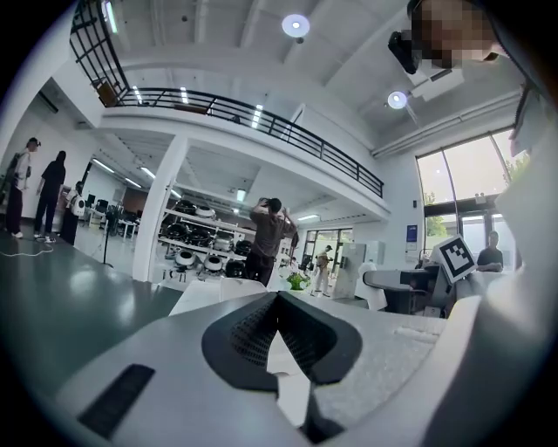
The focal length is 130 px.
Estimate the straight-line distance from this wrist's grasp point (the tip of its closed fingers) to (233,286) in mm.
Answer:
505

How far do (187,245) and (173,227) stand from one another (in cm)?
43.0

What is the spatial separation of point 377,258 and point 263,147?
3969mm

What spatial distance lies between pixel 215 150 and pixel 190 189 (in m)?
0.790

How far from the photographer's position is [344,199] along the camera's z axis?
2.790 m

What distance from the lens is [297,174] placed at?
2288 mm

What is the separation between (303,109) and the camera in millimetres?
2895

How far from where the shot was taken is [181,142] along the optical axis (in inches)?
63.97

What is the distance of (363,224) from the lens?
413.0cm

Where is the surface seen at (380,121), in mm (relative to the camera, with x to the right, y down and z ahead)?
(3607, -3621, 3238)

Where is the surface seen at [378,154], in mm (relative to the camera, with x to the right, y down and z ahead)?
(3503, -2419, 3626)

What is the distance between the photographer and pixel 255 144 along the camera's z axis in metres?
2.034

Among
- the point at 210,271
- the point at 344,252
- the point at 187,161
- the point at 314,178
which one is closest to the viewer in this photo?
the point at 210,271

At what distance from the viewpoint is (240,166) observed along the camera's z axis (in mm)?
2834

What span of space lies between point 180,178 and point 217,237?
3284 millimetres

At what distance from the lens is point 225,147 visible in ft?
6.145

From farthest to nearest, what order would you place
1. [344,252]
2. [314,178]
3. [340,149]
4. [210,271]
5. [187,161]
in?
[344,252]
[340,149]
[187,161]
[314,178]
[210,271]

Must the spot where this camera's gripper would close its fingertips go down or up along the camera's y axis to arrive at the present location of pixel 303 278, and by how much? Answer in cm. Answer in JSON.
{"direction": "down", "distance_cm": 22.5}

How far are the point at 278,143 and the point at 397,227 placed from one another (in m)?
3.826

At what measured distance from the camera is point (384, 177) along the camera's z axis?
363.3 centimetres

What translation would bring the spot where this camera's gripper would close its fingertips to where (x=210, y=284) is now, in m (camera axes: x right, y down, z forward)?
(-0.387, 0.282, 0.545)

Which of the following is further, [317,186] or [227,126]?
[317,186]

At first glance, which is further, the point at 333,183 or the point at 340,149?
the point at 340,149

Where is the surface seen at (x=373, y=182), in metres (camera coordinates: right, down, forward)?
(2.922, -1.298, 3.428)

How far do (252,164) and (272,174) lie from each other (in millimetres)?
490

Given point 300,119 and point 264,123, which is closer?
point 264,123

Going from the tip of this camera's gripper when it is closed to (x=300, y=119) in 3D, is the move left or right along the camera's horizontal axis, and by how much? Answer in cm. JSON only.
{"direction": "right", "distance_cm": 58.9}
